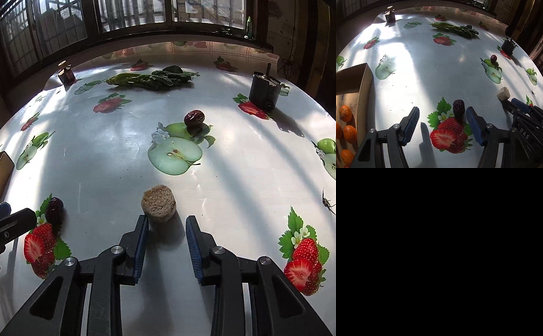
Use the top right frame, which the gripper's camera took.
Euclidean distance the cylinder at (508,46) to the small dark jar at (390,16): 61.2 centimeters
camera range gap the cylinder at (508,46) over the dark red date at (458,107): 13.7 centimeters
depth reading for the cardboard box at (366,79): 12.7 centimeters
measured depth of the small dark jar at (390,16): 33.8 centimeters
